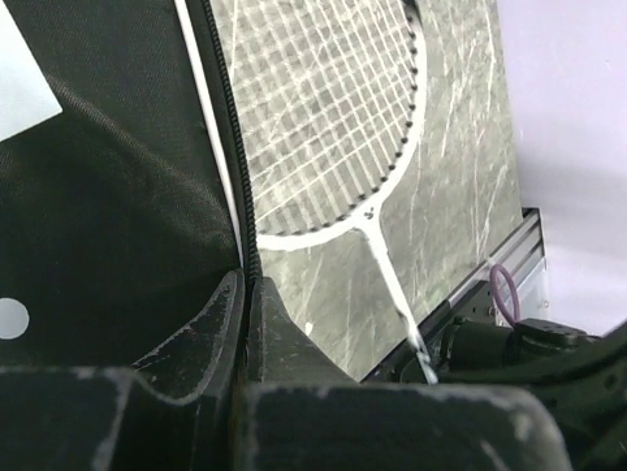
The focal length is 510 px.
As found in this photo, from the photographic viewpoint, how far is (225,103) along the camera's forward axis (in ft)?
0.55

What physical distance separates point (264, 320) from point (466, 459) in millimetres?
76

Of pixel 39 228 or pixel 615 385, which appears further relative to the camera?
pixel 615 385

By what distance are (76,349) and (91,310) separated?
0.01 m

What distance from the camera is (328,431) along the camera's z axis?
0.03m

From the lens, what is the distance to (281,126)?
0.34 meters

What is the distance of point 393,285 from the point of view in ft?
1.50

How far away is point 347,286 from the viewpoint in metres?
0.41

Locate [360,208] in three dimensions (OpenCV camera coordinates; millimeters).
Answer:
(38, -22, 416)

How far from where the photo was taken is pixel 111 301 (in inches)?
6.78

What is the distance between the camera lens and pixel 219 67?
0.17m

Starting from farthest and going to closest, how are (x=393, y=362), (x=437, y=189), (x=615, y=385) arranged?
1. (x=437, y=189)
2. (x=393, y=362)
3. (x=615, y=385)

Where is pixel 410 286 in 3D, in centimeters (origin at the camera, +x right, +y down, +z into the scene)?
(8.8, 4.7, 47.8)

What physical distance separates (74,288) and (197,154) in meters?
0.06

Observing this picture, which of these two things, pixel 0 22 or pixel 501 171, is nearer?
pixel 0 22

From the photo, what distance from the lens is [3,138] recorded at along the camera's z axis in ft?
0.52

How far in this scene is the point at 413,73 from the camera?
1.544ft

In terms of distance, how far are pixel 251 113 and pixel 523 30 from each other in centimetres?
46.4

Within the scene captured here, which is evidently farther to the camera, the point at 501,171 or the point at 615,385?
the point at 501,171

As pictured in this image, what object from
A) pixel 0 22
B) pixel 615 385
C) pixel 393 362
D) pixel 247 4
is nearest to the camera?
pixel 0 22

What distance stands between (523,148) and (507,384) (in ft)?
1.59

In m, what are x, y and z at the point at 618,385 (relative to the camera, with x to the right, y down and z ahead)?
(0.126, 0.062, 0.220)

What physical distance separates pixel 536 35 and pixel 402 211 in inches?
13.18
